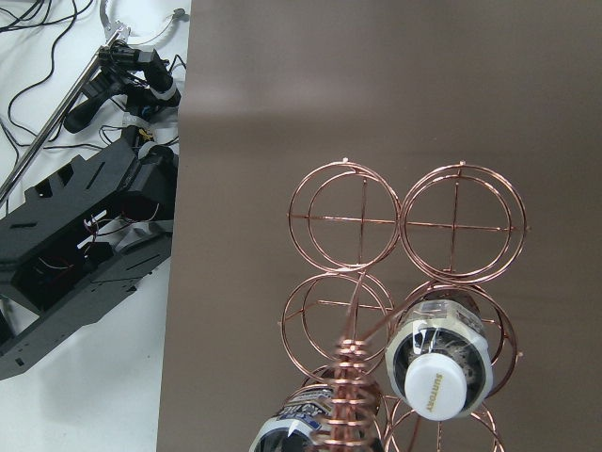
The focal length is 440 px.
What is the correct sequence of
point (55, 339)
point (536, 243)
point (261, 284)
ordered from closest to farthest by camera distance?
1. point (536, 243)
2. point (261, 284)
3. point (55, 339)

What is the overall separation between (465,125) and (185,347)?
46.4cm

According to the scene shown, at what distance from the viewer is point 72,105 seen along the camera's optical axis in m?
0.76

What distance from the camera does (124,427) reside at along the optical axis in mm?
731

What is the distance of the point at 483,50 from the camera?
0.52 meters

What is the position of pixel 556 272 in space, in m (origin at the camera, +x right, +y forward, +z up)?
(0.288, 0.493, -0.050)

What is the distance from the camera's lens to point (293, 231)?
1.876ft

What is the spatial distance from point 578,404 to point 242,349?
1.310 feet

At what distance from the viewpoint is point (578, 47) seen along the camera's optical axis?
497 millimetres

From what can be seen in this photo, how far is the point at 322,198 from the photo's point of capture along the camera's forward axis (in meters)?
0.56

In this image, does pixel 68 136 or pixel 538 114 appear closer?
pixel 538 114

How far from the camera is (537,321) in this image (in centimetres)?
49.6

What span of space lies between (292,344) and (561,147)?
0.40 meters

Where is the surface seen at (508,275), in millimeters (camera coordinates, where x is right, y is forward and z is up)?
(239, 505, -54)

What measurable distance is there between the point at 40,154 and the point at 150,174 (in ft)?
1.11

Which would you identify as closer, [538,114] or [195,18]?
[538,114]

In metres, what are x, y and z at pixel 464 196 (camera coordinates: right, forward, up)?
(0.194, 0.521, 0.038)

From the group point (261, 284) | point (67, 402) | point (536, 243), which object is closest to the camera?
point (536, 243)

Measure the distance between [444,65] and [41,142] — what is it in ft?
2.19

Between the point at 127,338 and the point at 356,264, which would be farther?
the point at 127,338

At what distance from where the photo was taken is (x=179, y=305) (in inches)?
23.99

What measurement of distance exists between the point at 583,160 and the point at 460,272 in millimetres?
185

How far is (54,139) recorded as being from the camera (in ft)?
2.62
